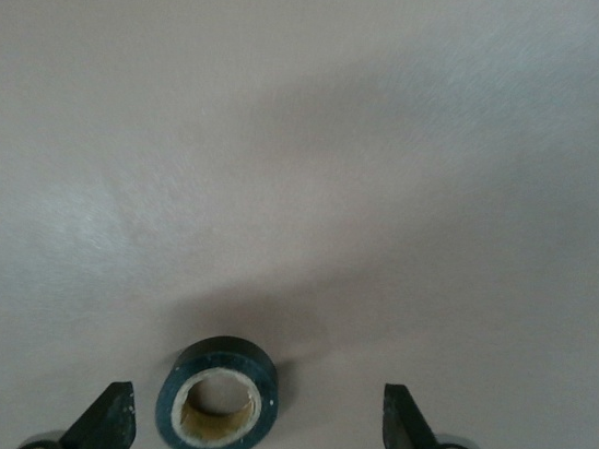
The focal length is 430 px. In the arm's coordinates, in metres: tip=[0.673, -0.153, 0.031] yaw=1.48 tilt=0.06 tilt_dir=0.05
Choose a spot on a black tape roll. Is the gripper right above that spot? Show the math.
Black tape roll: at (219, 398)
Where the gripper would land: (260, 394)
Error right in the picture ≈ -0.020 m
Error up in the picture ≈ -0.010 m
Picture right, in the arm's axes = (cos(yaw), sin(yaw)) = (cos(1.48), sin(1.48)) = (0.091, 0.996)
Picture up, in the arm's axes = (-sin(yaw), cos(yaw)) = (-0.996, 0.091)
Move = error right × picture right + error up × picture up = -0.020 × (0.091, 0.996) + (-0.010) × (-0.996, 0.091) = (0.008, -0.021) m
New position = tip + move = (0.673, -0.153) + (0.008, -0.021) = (0.681, -0.174) m
Length of the move = √(0.008² + (-0.021)²) = 0.022 m
Lined up (within 0.02 m)? 0.022 ≥ 0.02, so no
